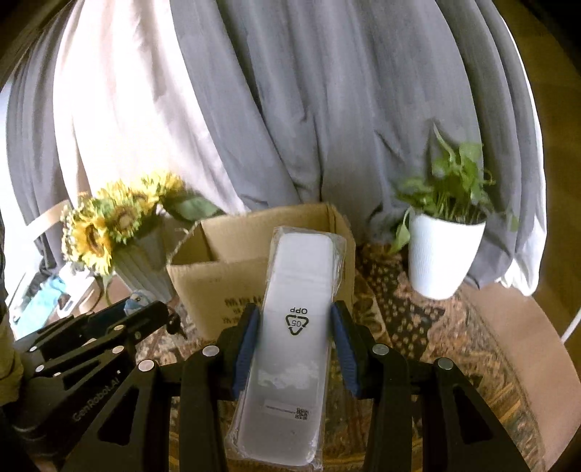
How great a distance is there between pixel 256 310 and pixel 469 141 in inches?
16.16

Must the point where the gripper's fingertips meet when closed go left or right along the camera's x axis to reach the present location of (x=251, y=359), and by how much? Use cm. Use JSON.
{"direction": "left", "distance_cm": 2.1}

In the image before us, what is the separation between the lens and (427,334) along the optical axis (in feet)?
0.914

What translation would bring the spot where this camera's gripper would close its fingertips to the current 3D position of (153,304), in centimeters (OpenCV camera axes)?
(-10.0, 0.2, 0.2)

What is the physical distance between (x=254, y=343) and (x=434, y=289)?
13.72 inches

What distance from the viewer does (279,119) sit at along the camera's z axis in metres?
0.346

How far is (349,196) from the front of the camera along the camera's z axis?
1.283 feet

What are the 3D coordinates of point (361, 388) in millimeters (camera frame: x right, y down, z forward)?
(23, 47, 62)

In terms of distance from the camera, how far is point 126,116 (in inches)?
12.94

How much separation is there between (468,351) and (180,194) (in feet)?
1.946

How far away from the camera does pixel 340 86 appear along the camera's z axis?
0.273 metres

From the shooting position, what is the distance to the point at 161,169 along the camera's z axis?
1.305ft

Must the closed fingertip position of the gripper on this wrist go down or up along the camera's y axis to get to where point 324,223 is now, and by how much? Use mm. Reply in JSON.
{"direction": "up", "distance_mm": 81}

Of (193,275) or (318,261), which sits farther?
(193,275)

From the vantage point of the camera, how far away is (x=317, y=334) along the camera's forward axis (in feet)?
0.342

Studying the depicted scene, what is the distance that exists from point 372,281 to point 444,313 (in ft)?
0.500

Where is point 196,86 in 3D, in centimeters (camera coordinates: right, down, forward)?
(-20.5, -34.3, 34.7)

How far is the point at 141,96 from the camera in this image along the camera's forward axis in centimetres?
29.7

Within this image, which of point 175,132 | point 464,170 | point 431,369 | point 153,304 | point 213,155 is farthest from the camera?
point 213,155

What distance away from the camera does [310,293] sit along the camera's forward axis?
0.391 ft

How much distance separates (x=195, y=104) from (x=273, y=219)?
1.085 ft

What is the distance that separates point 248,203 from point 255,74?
0.301m

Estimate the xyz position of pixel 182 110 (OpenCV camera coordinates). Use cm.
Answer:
(-24.1, -29.8, 37.1)

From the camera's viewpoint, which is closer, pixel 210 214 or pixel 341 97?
pixel 341 97

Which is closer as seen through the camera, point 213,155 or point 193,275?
point 193,275

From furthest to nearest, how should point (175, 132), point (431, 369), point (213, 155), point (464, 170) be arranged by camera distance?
1. point (213, 155)
2. point (175, 132)
3. point (464, 170)
4. point (431, 369)

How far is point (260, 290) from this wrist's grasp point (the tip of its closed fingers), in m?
0.141
